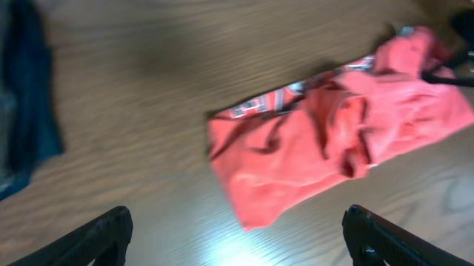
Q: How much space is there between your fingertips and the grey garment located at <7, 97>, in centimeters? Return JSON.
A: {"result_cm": 27.1}
